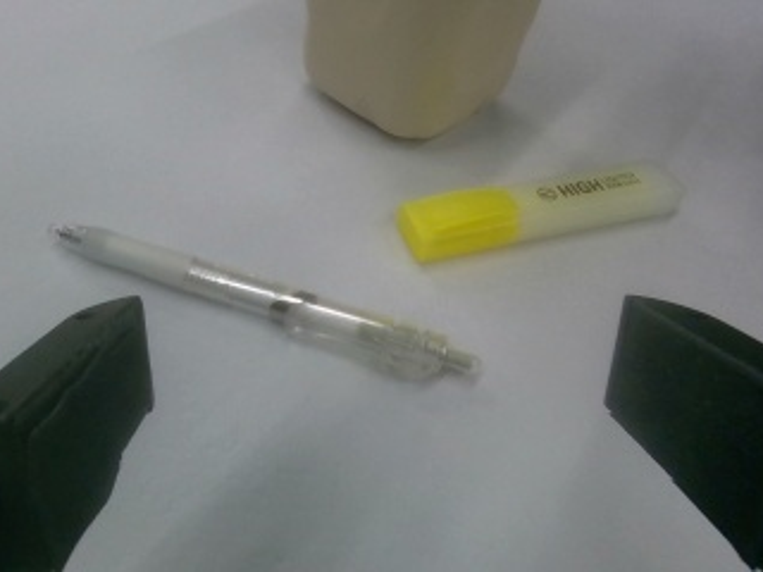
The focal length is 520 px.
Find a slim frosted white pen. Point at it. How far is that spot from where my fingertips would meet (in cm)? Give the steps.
Where the fingertips would meet: pixel (373, 315), depth ≈ 11.2 cm
Slim frosted white pen: pixel (408, 351), depth ≈ 16.0 cm
Forward = object depth - fingertip depth = 16.0 - 11.2 = 4.8 cm
Right of the fingertips ≈ 1.5 cm
Down from the fingertips ≈ 1.4 cm
Distance = sqrt(forward^2 + right^2 + down^2) = sqrt(4.8^2 + 1.5^2 + 1.4^2) = 5.2 cm
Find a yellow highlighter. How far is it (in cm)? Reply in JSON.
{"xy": [454, 222], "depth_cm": 18.3}
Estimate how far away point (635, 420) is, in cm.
8.5
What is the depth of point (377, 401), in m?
0.15
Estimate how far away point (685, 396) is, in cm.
7.5
